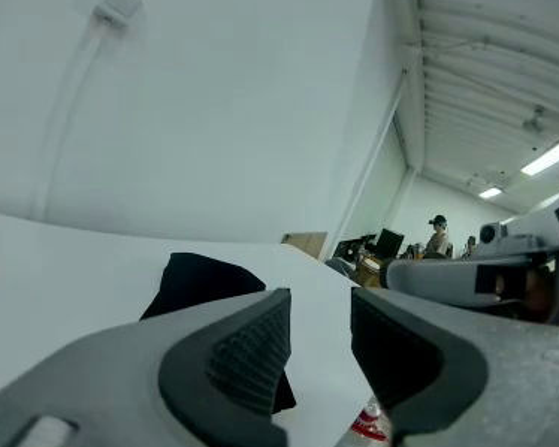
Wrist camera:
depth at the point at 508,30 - 27.1 in.
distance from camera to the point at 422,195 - 163.7 in.
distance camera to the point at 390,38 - 47.4 in.
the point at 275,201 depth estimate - 44.0 in.
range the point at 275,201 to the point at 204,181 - 17.1 in.
